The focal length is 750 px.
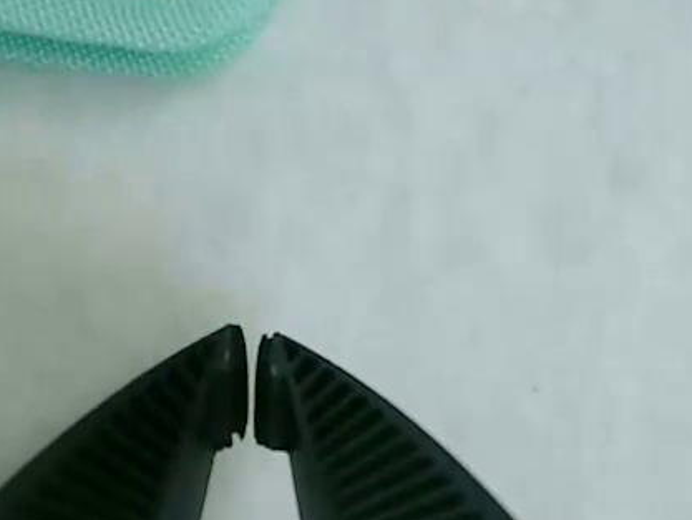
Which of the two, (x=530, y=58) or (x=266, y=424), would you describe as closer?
(x=266, y=424)

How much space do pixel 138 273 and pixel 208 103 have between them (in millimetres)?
41

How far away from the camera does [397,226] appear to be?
0.18m

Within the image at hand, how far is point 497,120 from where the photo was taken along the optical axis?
0.612 ft

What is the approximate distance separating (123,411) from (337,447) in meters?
0.03

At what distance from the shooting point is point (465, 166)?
184 mm

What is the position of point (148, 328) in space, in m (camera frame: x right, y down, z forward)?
(-0.043, 0.015, 0.160)

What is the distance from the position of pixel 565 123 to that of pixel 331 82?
0.06m

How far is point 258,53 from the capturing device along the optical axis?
17.1 cm

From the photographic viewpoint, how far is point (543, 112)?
0.19 meters

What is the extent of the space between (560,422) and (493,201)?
0.06 metres

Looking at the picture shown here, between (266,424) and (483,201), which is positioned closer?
(266,424)

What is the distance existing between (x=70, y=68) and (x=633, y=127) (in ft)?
0.45

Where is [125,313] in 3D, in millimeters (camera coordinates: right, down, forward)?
(-48, 11, 159)

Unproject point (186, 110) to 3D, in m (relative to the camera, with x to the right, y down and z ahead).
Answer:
(-0.036, -0.033, 0.166)

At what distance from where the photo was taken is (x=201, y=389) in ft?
0.39

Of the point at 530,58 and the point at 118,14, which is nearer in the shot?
the point at 118,14

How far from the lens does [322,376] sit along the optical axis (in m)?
0.12

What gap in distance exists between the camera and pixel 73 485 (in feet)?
0.31

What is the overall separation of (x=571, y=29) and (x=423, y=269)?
0.07 meters

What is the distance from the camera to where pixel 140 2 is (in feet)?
0.48
